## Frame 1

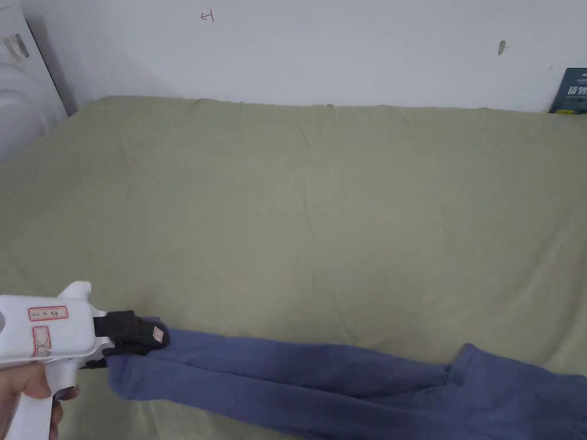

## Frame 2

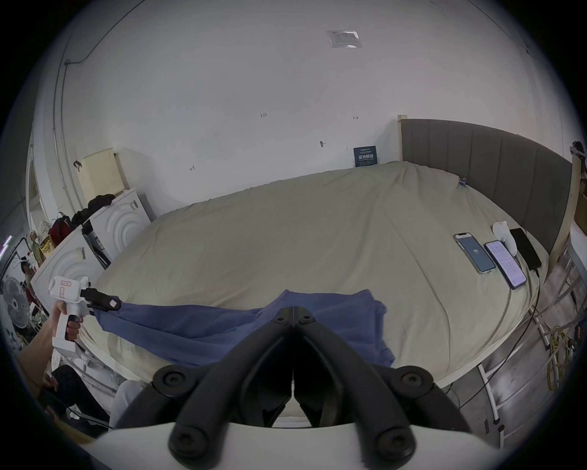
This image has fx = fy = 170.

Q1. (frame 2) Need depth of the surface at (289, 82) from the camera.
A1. Depth: 857 mm.

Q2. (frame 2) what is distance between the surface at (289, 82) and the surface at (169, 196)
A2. It comes to 1324 mm.

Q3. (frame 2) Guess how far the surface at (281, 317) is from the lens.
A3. The depth is 95 mm.

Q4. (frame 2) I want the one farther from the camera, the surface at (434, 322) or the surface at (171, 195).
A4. The surface at (171, 195), it's more distant.

